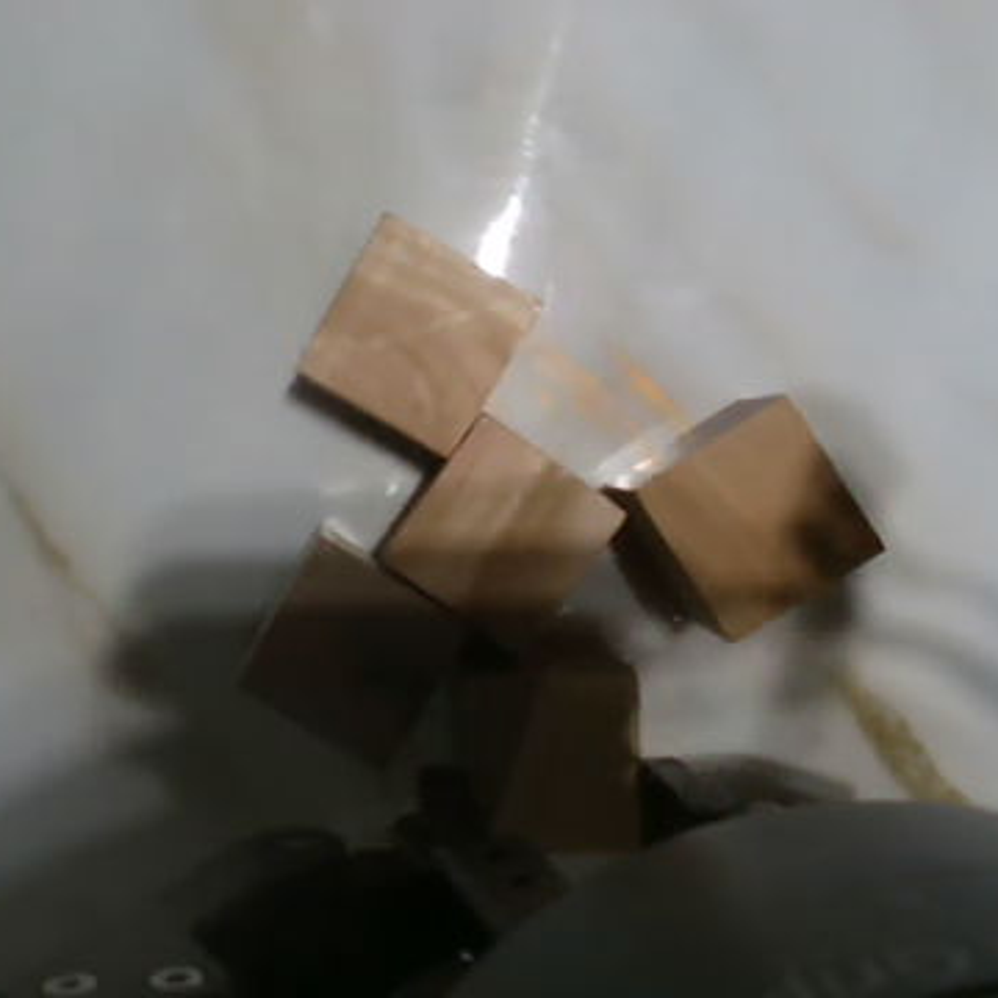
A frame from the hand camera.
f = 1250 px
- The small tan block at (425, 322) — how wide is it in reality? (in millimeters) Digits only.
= 29
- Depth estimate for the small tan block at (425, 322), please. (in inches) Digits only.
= 7.9
